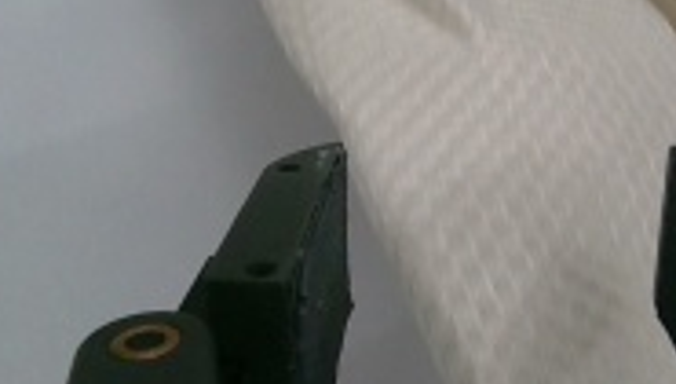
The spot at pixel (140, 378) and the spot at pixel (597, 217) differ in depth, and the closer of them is the spot at pixel (140, 378).
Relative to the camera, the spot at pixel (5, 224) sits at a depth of 17 cm.
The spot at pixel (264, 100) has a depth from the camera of 20 cm.
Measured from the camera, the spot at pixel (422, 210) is 13 cm away.
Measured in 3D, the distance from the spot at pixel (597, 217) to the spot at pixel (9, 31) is 14 cm.
